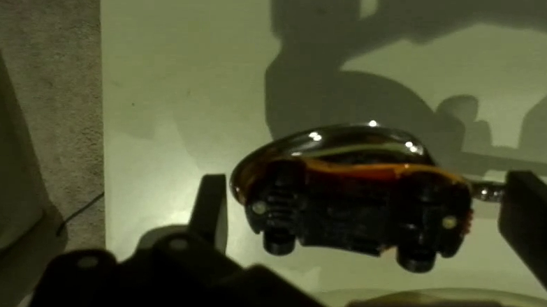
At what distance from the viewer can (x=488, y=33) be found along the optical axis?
0.510ft

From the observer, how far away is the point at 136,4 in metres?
0.168

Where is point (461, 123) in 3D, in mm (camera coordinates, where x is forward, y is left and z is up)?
(167, -61, 10)

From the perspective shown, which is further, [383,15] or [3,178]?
[3,178]

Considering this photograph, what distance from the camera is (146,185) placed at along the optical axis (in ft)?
0.639

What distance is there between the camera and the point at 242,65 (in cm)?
17.1

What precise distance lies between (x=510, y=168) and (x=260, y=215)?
0.280 feet

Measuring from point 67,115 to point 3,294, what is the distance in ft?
1.632

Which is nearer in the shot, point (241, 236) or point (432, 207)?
point (432, 207)

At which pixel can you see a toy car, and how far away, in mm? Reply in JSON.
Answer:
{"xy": [351, 218], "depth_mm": 148}

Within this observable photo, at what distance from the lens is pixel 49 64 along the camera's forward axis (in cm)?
141.0

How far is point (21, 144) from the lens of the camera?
1467mm

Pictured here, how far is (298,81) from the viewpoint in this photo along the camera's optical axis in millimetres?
171

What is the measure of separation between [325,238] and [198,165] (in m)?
0.060

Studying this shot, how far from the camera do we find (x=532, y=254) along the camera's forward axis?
143 mm

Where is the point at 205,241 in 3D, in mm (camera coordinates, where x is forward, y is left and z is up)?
(118, 16, -20)

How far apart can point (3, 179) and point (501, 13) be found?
1.477 meters

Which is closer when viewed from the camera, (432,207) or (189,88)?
(432,207)
